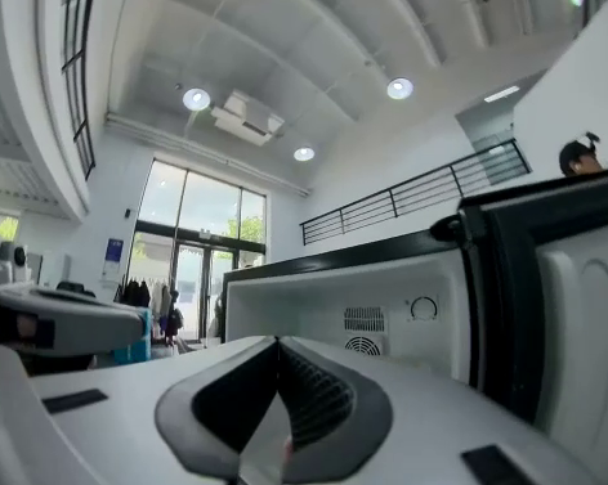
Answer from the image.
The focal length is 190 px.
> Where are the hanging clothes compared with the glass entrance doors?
To the left of the doors
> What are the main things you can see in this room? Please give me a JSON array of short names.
["gripper", "open fridge", "glass doors", "windows", "black railing", "ceiling lights", "ceiling air conditioner", "hanging clothes", "person wearing a dark cap"]
> i need the depth for the fridge at [383, 297]
[feet] Return JSON.
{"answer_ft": 1.2}
> What's the range from the camera to the surface at [110, 179]? [feet] Return JSON.
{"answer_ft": 8.2}
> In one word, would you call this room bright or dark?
Bright
> Let me check the distance from the fridge at [383, 297] to the surface at [308, 239]. [feet] Return JSON.
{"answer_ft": 16.7}
